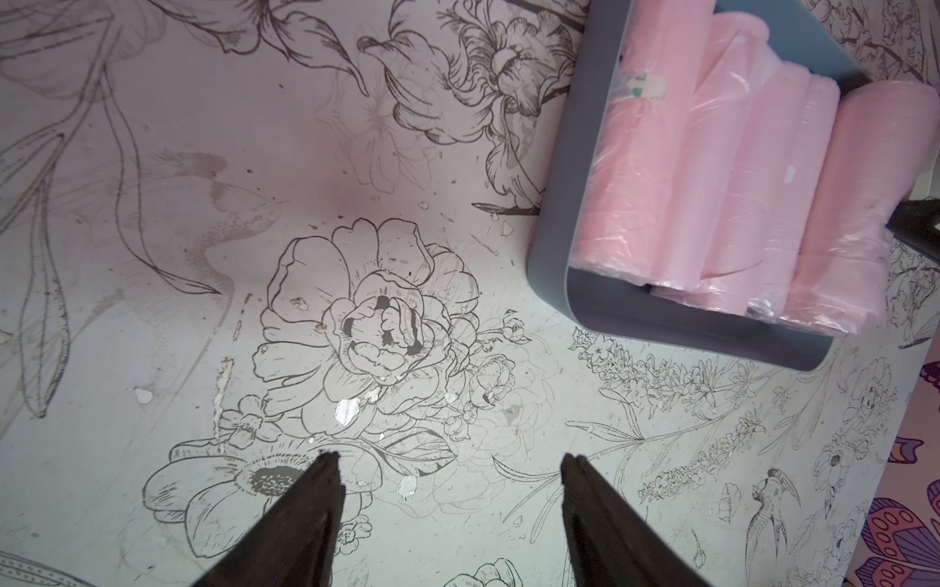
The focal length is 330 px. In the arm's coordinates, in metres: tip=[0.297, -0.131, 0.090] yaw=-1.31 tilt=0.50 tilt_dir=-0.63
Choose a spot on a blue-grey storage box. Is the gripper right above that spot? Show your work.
Blue-grey storage box: pixel (612, 306)
Where the gripper would land: (393, 368)
Error right in the picture ≈ 0.141 m
Error up in the picture ≈ 0.019 m
Picture right, in the arm's axes = (cos(yaw), sin(yaw)) = (cos(-1.31), sin(-1.31)) = (0.258, -0.966)
Picture up, in the arm's axes = (-sin(yaw), cos(yaw)) = (0.966, 0.258)
Move = error right · picture right + error up · picture up = 0.141 · (0.258, -0.966) + 0.019 · (0.966, 0.258) = (0.055, -0.131) m
New position = tip + move = (0.297, -0.131) + (0.055, -0.131) = (0.352, -0.262) m
Distance to move = √(0.055² + (-0.131)²) = 0.142 m
Lined up (within 0.02 m)? 0.142 ≥ 0.02, so no
